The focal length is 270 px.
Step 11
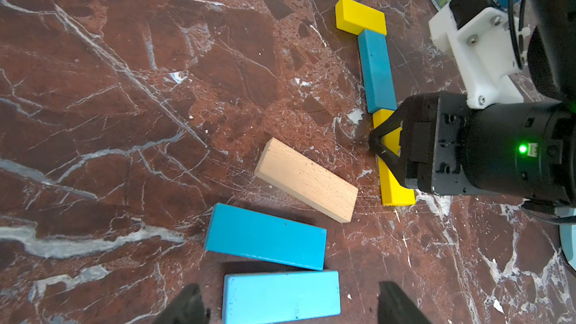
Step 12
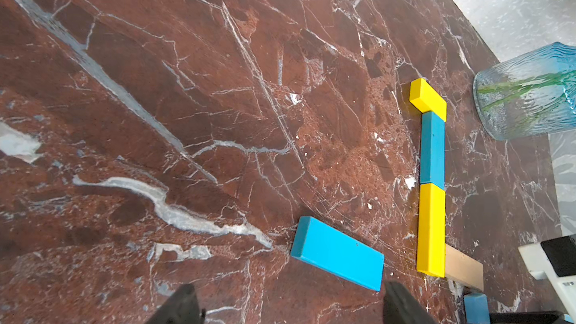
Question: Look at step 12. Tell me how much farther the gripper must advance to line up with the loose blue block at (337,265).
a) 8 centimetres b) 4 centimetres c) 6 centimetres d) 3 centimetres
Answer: a)

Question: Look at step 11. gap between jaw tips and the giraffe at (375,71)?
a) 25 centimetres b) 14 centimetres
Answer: a)

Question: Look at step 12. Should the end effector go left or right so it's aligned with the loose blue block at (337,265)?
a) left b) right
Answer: b)

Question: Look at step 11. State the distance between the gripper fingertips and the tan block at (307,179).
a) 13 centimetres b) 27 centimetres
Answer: a)

